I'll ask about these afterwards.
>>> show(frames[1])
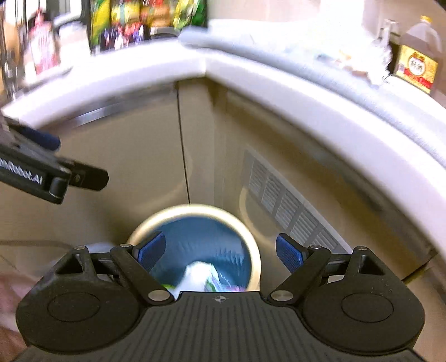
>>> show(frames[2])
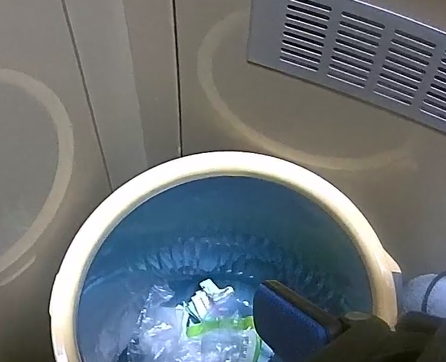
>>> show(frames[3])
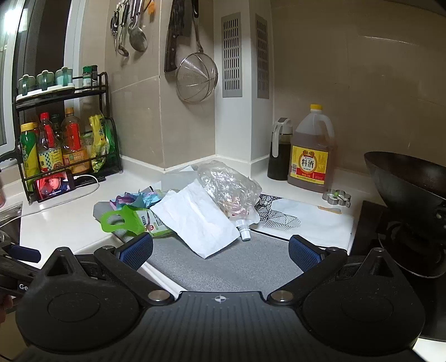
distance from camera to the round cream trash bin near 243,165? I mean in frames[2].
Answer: approx. 44.2 centimetres
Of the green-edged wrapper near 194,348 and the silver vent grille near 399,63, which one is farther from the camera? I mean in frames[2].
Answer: the green-edged wrapper
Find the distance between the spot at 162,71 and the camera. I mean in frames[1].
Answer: approx. 26.5 centimetres
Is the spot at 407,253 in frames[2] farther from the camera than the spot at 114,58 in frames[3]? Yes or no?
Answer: no
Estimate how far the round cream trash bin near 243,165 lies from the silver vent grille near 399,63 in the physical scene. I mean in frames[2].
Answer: approx. 17.9 centimetres
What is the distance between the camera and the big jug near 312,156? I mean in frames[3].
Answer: approx. 55.6 centimetres
